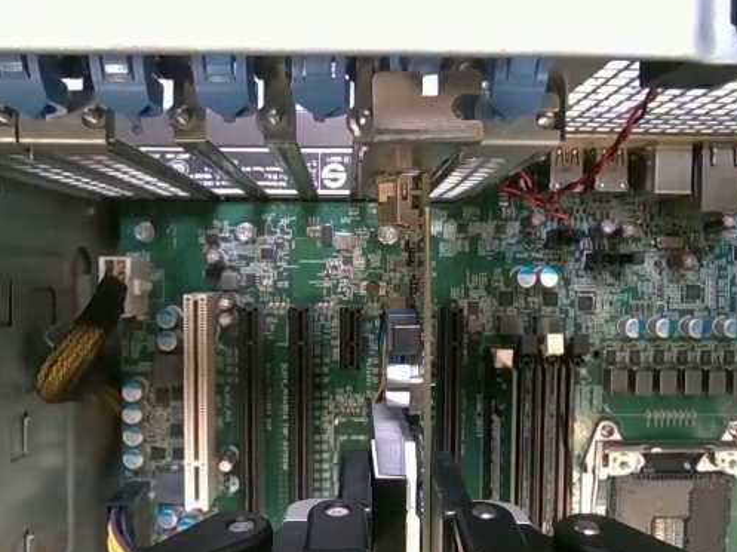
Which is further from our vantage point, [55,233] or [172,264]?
[172,264]

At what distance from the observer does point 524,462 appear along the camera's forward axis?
243 millimetres

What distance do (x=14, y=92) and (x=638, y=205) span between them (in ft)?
0.732

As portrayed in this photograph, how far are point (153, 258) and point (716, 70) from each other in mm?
204

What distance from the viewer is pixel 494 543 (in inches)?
3.72

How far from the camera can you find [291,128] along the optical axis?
13.1cm

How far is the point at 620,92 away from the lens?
16.0 cm

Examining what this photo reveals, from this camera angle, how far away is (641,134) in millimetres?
208

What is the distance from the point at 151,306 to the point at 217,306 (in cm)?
2.8

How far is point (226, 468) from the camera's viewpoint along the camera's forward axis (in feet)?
0.751

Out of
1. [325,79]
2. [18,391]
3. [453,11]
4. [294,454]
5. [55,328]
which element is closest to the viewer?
[453,11]

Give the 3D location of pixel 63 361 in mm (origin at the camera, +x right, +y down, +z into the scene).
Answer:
(-91, 25, 169)

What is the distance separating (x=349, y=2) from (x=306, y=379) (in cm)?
16.8

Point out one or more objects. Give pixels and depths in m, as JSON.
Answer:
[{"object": "gpu", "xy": [395, 471], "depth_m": 0.128}, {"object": "motherboard", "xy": [579, 300], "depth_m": 0.245}]

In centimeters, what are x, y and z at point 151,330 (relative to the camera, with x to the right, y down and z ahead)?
(-8.9, 2.2, 23.8)

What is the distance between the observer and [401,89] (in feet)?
0.414

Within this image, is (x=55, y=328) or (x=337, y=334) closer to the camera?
(x=55, y=328)

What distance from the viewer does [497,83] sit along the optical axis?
4.69 inches
